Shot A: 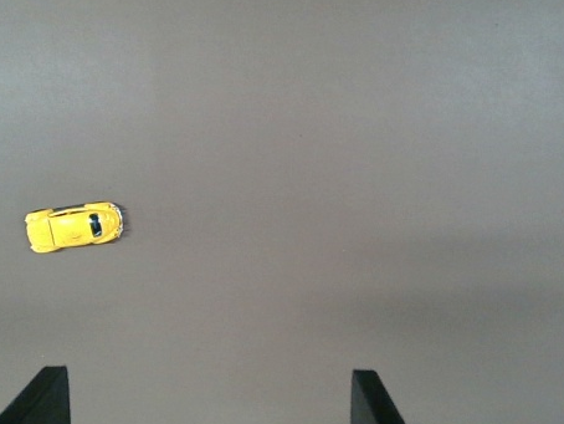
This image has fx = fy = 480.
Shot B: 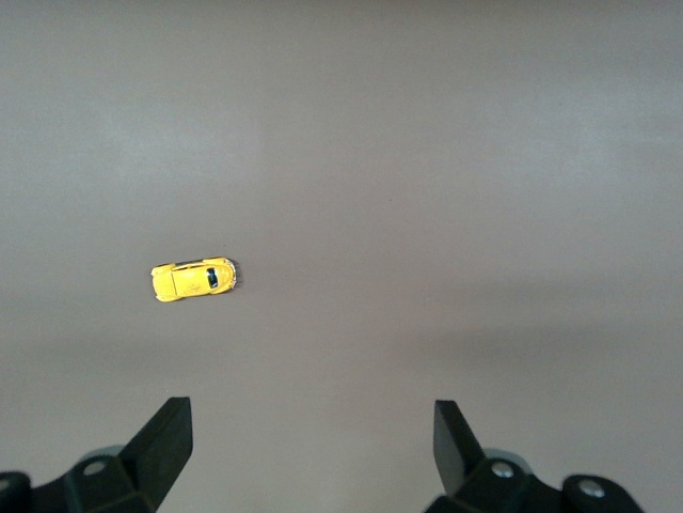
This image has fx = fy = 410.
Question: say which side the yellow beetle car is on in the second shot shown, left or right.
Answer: left

